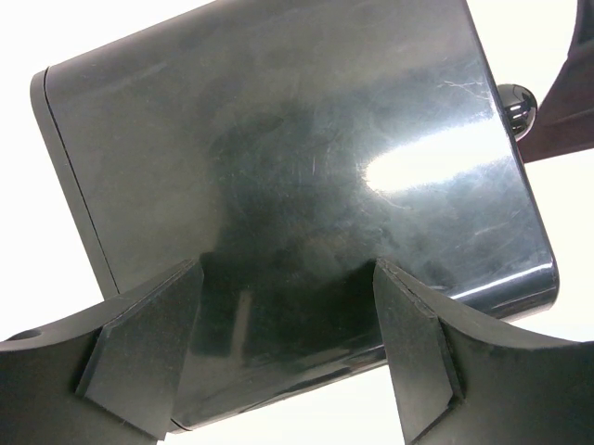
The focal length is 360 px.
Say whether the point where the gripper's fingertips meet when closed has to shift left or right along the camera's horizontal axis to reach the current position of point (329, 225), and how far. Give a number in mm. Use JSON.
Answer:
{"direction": "right", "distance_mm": 19}

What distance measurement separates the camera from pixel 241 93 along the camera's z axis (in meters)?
0.15

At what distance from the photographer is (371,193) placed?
15.5 cm

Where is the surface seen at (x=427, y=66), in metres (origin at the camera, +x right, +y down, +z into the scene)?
(0.053, -0.066, 0.152)

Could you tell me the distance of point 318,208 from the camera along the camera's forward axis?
0.16m

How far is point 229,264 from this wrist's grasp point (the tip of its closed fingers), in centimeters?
2.6

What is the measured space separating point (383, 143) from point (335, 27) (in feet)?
0.17

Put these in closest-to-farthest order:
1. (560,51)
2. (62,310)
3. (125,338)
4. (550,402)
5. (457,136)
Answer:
(550,402)
(125,338)
(457,136)
(560,51)
(62,310)

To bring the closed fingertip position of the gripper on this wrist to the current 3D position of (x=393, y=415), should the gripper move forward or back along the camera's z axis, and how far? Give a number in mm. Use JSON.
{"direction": "forward", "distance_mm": 189}

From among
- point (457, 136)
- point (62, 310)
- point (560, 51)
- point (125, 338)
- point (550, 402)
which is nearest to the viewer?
point (550, 402)

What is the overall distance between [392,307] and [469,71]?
0.10m

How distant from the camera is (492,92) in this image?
15.2cm

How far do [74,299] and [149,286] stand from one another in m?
0.30

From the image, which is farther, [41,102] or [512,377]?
[41,102]

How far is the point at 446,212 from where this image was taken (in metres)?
0.15

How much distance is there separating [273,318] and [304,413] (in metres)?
0.23

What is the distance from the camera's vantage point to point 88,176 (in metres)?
0.16

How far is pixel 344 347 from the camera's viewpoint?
0.16 m

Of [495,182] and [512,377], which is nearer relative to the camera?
[512,377]

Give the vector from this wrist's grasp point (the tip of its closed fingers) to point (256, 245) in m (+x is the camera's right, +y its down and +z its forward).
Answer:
(-0.012, -0.009, 0.008)

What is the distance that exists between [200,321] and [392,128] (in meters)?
0.12

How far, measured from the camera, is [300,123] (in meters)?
0.15

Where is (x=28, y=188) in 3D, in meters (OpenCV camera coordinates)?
(-0.259, -0.033, 0.343)

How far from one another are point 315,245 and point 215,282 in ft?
0.15

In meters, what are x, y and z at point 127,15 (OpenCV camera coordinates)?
(-0.159, -0.191, 0.331)

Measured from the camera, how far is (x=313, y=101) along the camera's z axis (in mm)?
154
